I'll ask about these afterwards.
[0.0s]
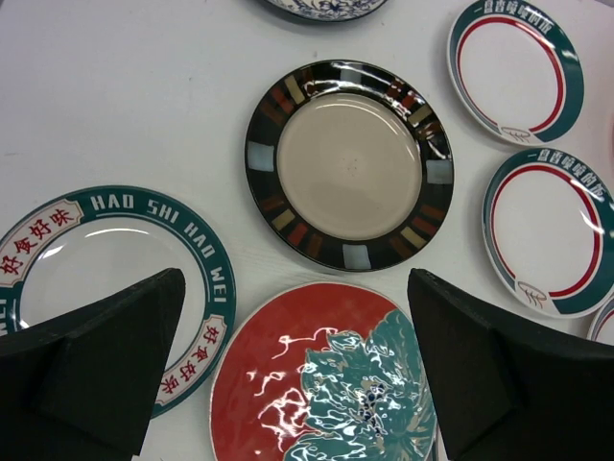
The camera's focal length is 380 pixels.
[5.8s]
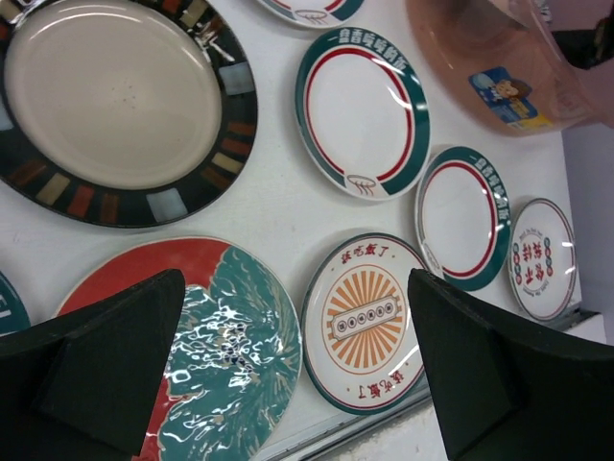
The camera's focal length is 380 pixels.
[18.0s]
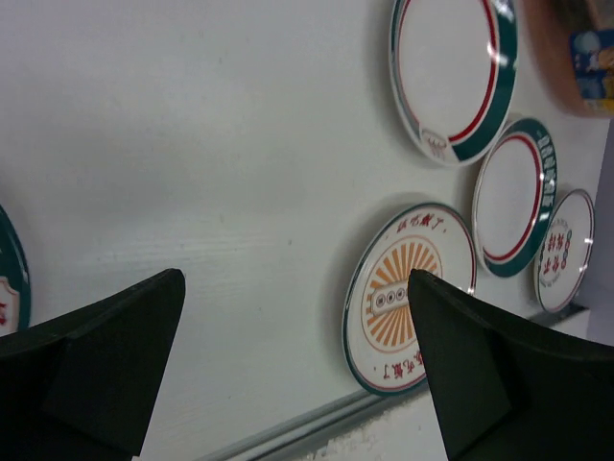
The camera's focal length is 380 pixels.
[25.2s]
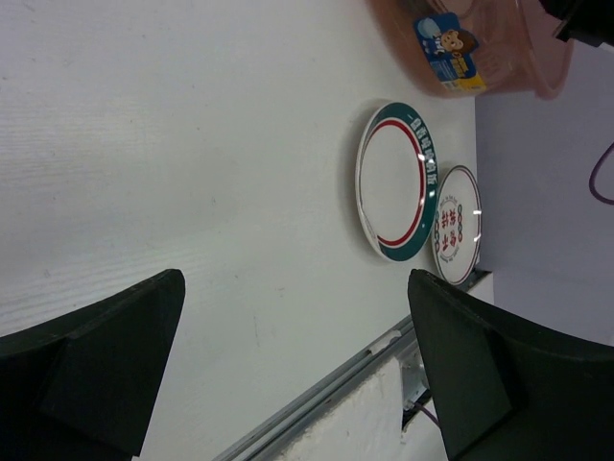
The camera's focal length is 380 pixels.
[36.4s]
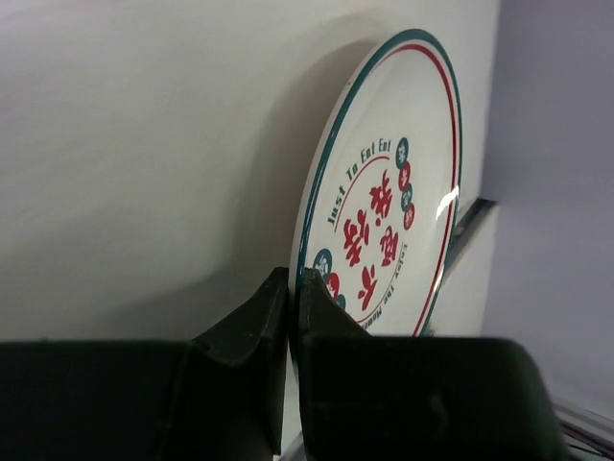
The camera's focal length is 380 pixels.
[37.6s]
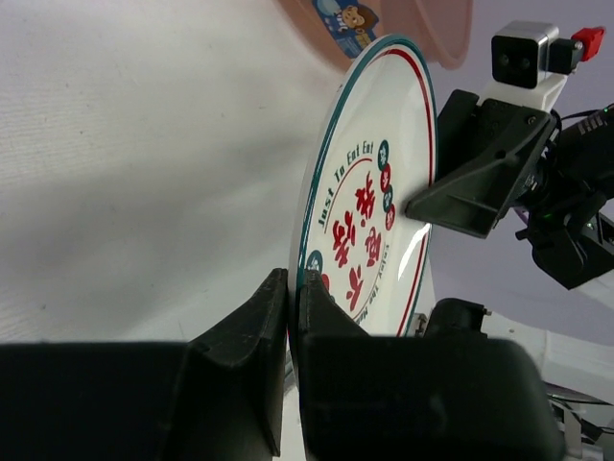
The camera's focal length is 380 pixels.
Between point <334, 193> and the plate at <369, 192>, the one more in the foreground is point <334, 193>.
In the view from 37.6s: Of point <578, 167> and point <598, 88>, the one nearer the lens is point <578, 167>.
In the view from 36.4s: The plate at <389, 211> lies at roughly 8.6 in from the camera.
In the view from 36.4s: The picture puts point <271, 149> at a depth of 5.3 in.
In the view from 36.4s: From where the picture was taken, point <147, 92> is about 3.7 in away.
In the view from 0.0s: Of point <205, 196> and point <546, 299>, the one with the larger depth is point <546, 299>.
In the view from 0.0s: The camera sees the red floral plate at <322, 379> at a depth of 13.8 in.
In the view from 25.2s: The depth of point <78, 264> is 8.8 in.
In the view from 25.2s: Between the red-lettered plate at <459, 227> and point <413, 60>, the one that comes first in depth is point <413, 60>.
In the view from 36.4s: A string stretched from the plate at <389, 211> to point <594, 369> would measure 18.9 in.
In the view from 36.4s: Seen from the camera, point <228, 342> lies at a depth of 3.0 in.
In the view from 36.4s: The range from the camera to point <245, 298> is 5.7 in.
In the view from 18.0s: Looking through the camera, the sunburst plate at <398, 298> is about 15.0 in away.
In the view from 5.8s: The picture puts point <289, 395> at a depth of 14.0 in.
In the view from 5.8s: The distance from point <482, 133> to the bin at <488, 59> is 5.4 in.
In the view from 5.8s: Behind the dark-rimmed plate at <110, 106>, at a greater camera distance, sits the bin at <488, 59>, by 5.4 in.
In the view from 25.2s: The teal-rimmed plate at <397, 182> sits 19.2 in from the camera.
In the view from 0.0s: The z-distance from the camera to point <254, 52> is 15.5 in.
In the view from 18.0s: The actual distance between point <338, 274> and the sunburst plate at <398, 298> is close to 3.5 in.
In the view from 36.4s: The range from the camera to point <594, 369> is 19.6 in.
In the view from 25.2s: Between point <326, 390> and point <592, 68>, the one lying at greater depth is point <592, 68>.
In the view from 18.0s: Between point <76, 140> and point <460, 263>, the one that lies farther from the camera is point <460, 263>.
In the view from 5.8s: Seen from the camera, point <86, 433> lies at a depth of 3.4 in.
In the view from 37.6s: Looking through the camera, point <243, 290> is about 14.8 in away.
